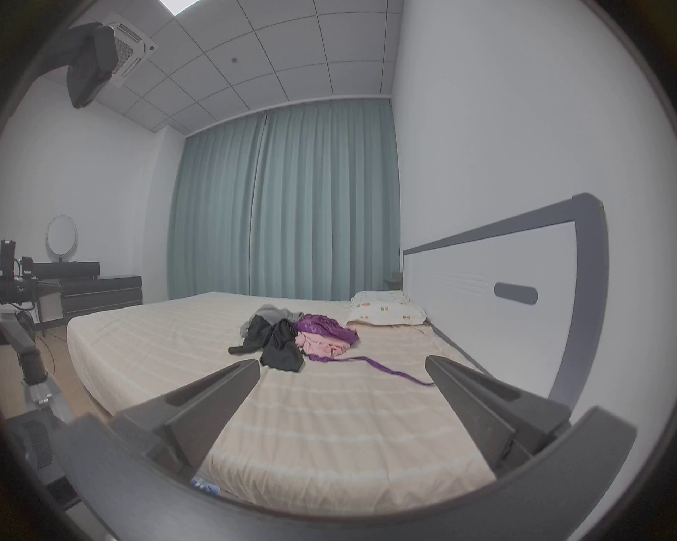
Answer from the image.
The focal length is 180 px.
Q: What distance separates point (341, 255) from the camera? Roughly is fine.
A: Close to 193 cm.
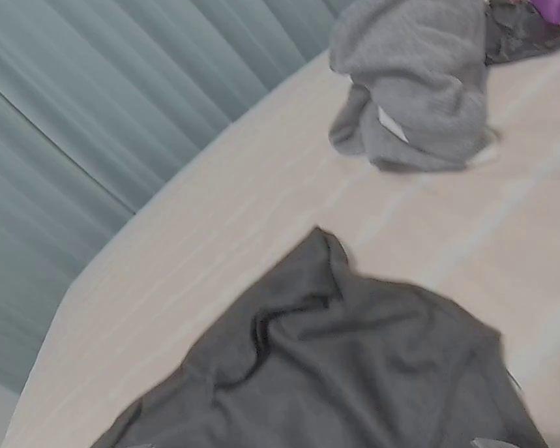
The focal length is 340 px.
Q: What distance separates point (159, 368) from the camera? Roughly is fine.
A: Close to 31 cm.
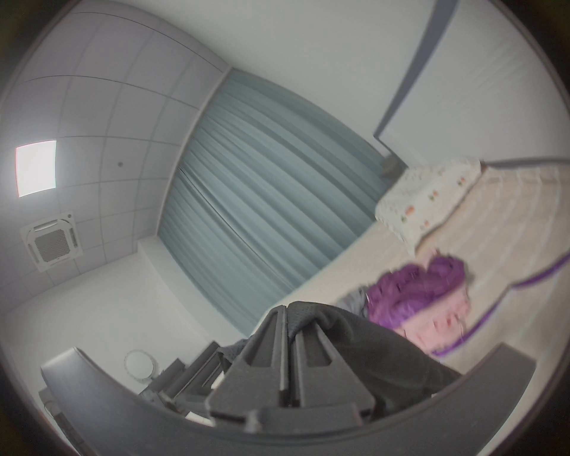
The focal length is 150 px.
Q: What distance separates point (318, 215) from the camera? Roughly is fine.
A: Close to 152 cm.
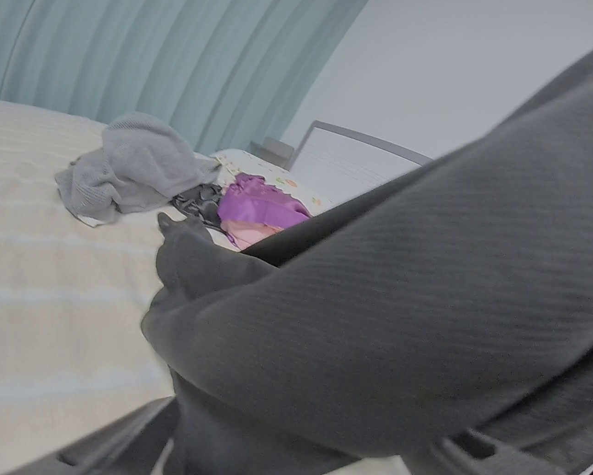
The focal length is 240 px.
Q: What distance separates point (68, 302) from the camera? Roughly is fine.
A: Close to 13 cm.
